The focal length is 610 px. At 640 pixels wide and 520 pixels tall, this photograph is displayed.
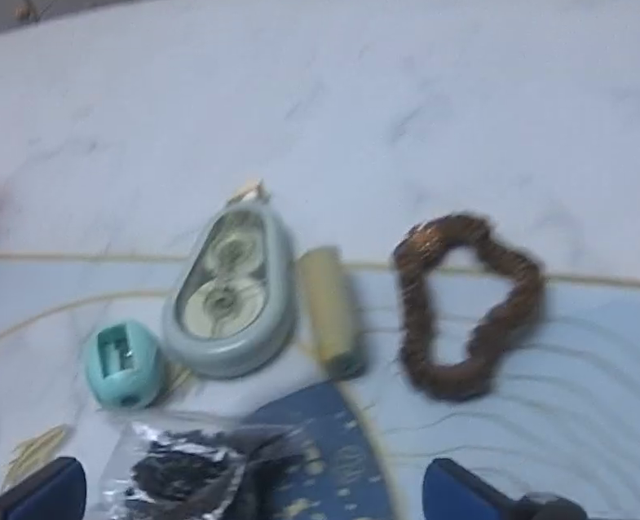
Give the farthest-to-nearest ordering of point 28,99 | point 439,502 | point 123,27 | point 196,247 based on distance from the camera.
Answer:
point 123,27 → point 28,99 → point 196,247 → point 439,502

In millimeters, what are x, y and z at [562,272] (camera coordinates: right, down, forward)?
(98, 3, 231)

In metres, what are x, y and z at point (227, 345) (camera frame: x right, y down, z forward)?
(-0.034, 0.031, 0.218)

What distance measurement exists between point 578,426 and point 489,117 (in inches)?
6.79

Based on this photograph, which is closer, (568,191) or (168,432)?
(168,432)

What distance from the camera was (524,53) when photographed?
0.337 meters

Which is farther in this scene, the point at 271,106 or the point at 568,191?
the point at 271,106

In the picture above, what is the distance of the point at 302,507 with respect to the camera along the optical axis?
0.187 metres

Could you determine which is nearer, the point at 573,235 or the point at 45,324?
the point at 573,235

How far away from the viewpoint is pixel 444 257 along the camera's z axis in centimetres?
24.5

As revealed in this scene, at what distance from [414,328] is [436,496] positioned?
96 millimetres

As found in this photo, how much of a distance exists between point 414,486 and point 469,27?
0.970ft

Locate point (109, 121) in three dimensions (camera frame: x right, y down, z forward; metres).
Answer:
(-0.134, -0.092, 0.370)

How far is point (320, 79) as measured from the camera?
0.351 m

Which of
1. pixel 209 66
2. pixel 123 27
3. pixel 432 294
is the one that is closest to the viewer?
pixel 432 294

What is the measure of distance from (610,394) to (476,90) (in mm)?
189

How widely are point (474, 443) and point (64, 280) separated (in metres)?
0.204

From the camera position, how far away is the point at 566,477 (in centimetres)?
17.8

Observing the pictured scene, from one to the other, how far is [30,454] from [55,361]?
0.149ft

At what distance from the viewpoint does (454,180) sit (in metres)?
0.276

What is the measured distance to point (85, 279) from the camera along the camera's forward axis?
0.911 feet

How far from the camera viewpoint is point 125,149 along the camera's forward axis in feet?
1.126

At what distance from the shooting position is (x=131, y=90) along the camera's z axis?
1.285 ft
